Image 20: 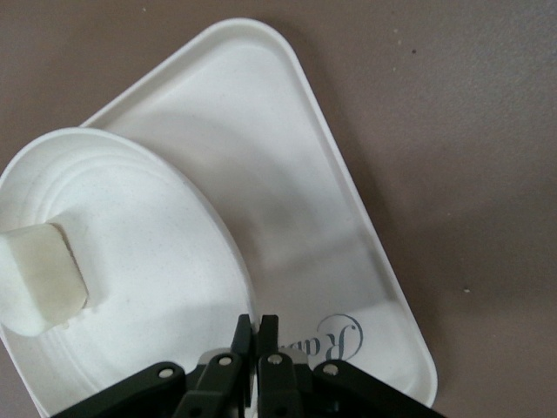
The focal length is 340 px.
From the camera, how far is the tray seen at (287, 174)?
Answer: around 7.0 inches
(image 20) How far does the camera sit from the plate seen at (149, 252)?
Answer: around 8.0 inches
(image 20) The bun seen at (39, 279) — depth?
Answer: around 7.8 inches
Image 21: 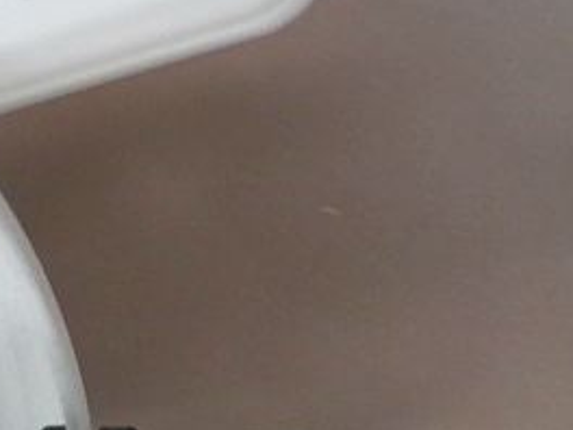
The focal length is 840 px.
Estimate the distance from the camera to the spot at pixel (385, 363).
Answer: around 12.5 inches
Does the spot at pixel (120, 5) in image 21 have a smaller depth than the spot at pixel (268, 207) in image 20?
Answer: nope
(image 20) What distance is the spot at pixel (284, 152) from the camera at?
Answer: around 6.9 inches
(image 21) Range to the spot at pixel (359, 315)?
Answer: around 12.3 inches
